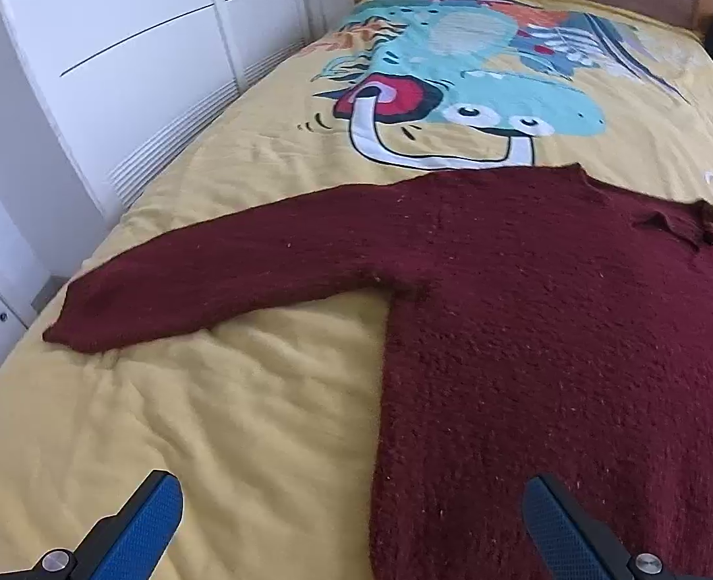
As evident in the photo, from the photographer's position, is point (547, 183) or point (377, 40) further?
point (377, 40)

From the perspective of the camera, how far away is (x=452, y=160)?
44.7cm

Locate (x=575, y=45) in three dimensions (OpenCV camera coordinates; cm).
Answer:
(62.0, -73.6, 88.6)

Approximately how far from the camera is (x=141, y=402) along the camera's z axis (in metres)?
0.294

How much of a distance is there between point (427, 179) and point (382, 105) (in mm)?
252

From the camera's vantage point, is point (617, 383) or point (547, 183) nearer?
point (617, 383)

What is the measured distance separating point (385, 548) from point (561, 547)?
0.146 m

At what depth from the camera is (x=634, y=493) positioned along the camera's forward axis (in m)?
0.180

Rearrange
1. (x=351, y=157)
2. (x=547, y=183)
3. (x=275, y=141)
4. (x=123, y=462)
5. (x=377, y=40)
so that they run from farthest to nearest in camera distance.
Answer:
(x=377, y=40)
(x=275, y=141)
(x=351, y=157)
(x=547, y=183)
(x=123, y=462)

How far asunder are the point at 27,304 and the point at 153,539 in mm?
1524

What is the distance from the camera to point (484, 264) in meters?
0.316

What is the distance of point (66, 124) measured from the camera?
675mm

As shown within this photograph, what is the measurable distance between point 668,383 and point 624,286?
91 millimetres

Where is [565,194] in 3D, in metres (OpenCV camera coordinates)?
(0.210, -0.103, 0.364)

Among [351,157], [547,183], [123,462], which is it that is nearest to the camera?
[123,462]

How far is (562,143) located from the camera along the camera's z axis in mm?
462

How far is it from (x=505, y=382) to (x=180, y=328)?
0.271m

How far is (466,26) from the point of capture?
3.173ft

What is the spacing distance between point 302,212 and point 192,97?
946 mm

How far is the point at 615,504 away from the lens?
18.0 cm

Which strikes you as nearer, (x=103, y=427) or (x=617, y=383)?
(x=617, y=383)

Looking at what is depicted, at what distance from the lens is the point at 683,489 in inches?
6.76

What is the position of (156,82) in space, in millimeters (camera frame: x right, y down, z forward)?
(-532, -593, 908)
